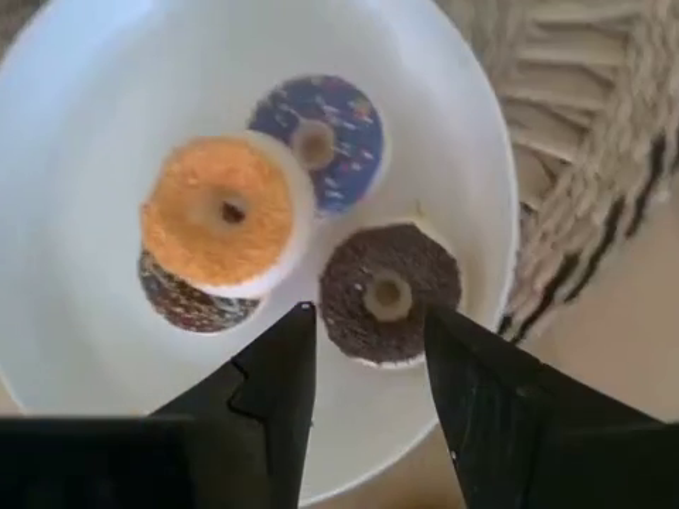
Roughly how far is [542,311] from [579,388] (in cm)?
9.6

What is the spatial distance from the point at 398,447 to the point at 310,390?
63 millimetres

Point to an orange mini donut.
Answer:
[224,212]

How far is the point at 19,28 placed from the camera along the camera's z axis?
7.56 inches

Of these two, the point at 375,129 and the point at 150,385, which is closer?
the point at 375,129

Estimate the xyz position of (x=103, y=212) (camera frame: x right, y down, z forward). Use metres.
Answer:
(-0.094, -0.017, 0.180)

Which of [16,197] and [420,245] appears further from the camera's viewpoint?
[16,197]

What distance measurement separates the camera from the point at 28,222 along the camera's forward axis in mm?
183

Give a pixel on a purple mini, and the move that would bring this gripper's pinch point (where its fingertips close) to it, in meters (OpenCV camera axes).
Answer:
[316, 135], offset (-0.017, -0.057, 0.040)

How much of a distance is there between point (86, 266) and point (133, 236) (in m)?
0.023

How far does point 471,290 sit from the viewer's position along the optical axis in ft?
0.465

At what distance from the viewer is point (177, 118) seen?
17.5 centimetres

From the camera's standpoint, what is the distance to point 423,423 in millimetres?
135

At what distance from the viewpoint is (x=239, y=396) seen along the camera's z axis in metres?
0.062

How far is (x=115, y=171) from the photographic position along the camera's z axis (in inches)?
7.06

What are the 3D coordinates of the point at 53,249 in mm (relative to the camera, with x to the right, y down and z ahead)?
(-116, -2, 183)

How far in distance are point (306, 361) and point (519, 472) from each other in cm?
3.8

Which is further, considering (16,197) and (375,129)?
(16,197)

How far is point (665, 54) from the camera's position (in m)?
0.152
